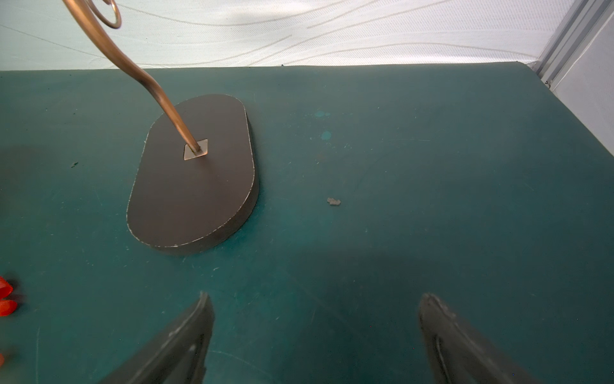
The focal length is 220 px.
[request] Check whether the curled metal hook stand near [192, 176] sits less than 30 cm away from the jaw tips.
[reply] yep
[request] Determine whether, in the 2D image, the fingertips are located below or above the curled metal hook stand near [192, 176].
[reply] below
